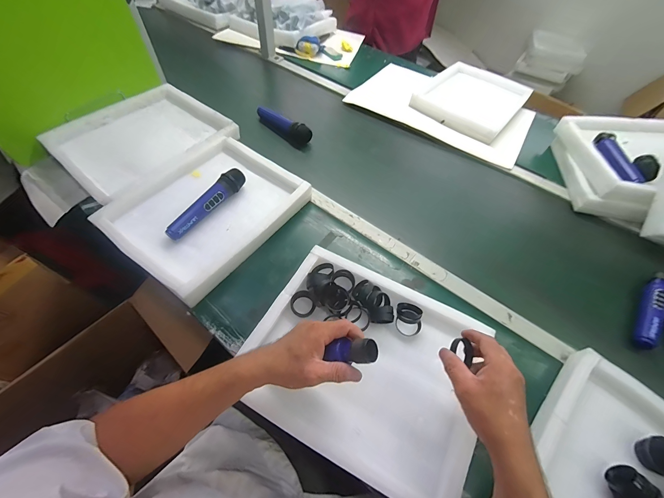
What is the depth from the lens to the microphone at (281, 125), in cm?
80.7
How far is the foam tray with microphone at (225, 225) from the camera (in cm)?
61.7
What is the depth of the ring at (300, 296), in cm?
49.6
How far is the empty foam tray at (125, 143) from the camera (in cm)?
71.8
